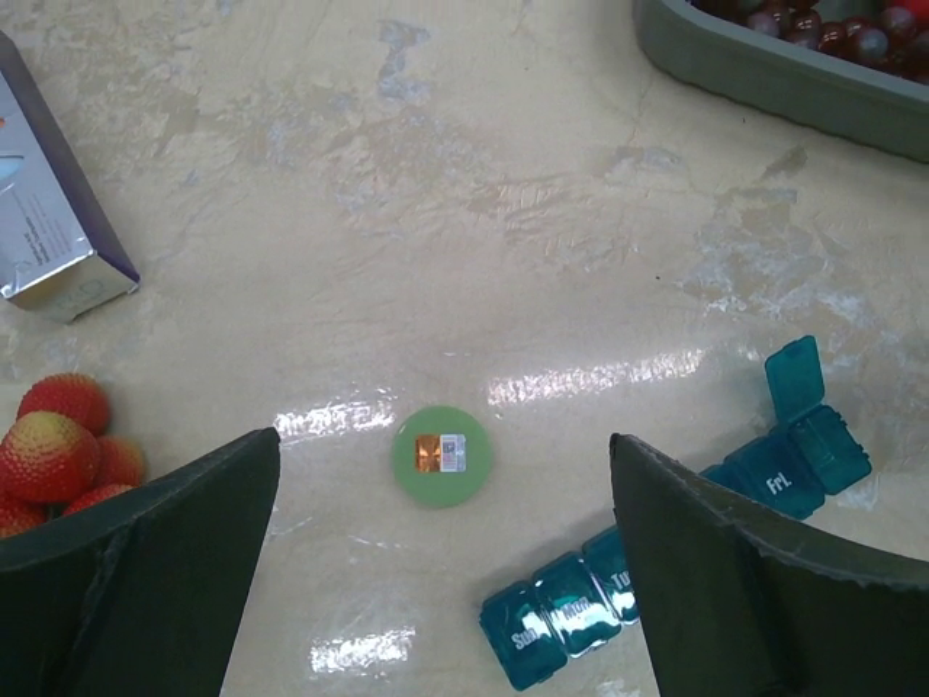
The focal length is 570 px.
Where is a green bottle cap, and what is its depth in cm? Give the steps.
Position in the image: (443, 456)
Endpoints: (406, 421), (477, 491)
Size in the image = √((477 − 406)² + (491 − 421)²) = 100 px
Physical size ≈ 4.9 cm
Depth = focal length × physical size ÷ size in the image = 570 × 4.9 ÷ 100 = 27.9 cm
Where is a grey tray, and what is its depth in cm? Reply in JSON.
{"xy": [862, 105], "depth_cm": 28.7}
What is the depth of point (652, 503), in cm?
11.4
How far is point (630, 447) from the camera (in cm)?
13.1
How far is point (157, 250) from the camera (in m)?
0.32
